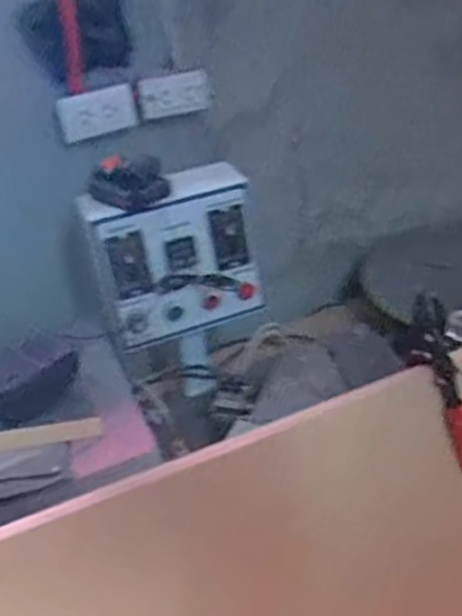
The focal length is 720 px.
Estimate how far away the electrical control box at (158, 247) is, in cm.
109.9
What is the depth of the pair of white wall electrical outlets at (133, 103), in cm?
117.0
